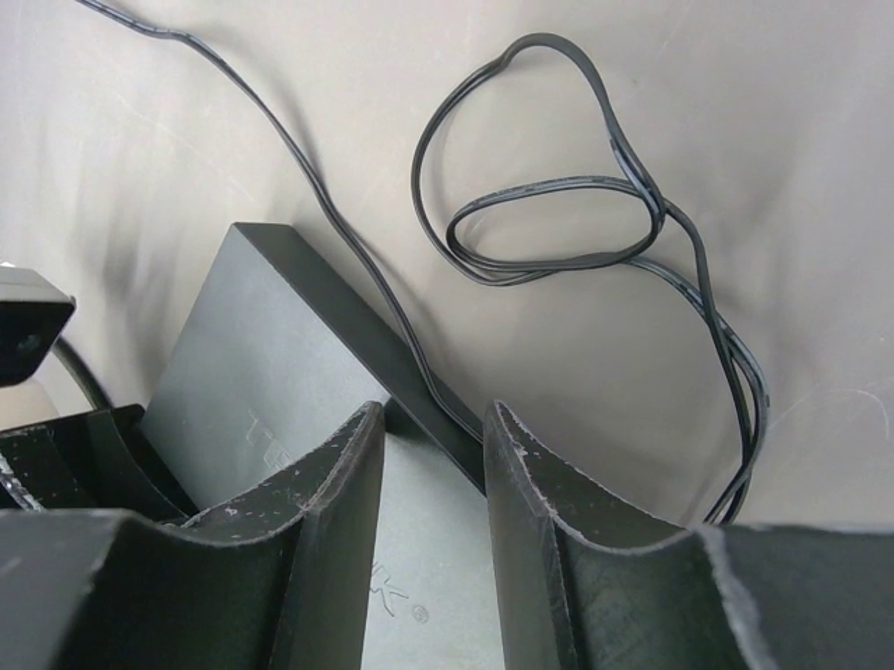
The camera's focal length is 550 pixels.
you're the gripper. is the thin black lead seen at (559,182) less than 3.3 cm from your fingertips? Return a boolean.
false
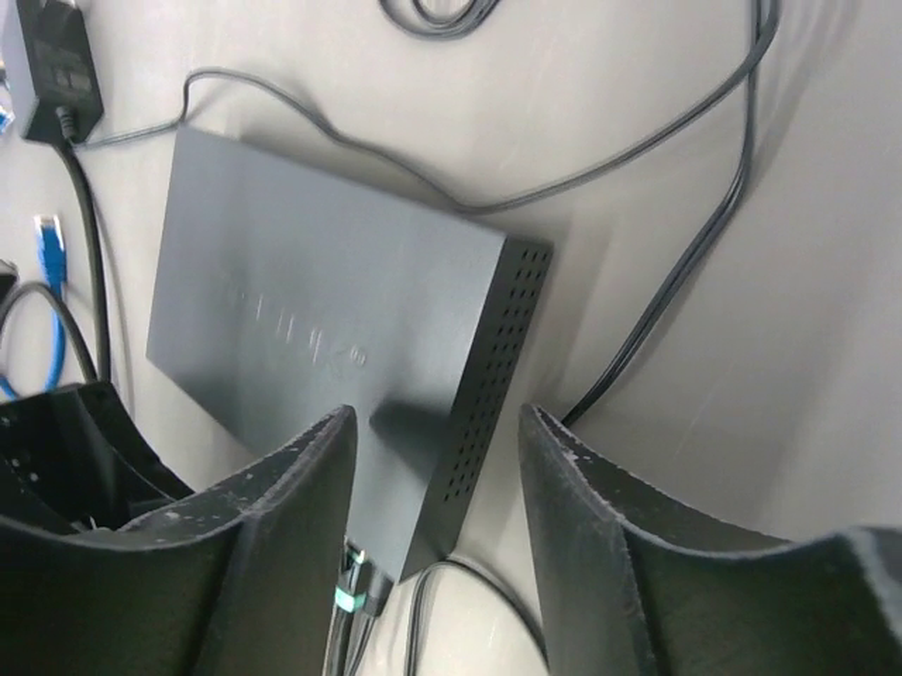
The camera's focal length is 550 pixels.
you're the gripper. is the small black adapter block seen at (55,68) less than 60 cm from your fingertips? Return a boolean.
true
